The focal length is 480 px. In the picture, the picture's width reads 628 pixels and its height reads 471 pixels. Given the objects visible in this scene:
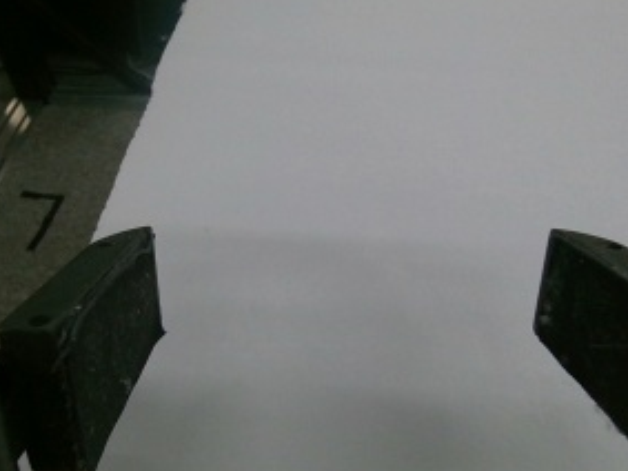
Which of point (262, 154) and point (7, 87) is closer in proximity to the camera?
point (262, 154)

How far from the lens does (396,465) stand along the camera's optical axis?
12.4 cm

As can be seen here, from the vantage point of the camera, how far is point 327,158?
0.196 m

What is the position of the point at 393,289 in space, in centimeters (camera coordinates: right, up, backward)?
(2.6, -1.8, -15.8)

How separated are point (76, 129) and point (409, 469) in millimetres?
1173

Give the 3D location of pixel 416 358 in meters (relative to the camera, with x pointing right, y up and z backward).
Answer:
(0.030, -0.037, -0.143)

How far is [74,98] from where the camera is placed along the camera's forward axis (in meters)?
1.176

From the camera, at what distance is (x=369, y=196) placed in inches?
7.23

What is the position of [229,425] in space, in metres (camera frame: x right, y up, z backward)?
(-0.023, -0.051, -0.128)

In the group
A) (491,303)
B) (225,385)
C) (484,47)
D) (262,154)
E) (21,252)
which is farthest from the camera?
(21,252)

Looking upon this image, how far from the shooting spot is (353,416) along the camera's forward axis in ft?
0.431

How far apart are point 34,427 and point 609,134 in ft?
0.770

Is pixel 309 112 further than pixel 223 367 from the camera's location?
Yes

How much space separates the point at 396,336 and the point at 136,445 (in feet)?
0.261

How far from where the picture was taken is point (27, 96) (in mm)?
1104

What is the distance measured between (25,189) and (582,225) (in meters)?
1.062

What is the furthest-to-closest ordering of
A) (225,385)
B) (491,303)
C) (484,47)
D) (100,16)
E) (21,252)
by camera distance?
(100,16)
(21,252)
(484,47)
(491,303)
(225,385)

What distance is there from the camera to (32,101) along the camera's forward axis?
43.98 inches

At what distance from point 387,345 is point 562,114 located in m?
0.146

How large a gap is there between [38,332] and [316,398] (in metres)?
0.087

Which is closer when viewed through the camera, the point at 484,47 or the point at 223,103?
the point at 223,103

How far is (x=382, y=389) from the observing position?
0.448ft

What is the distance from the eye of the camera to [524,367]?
0.468 ft
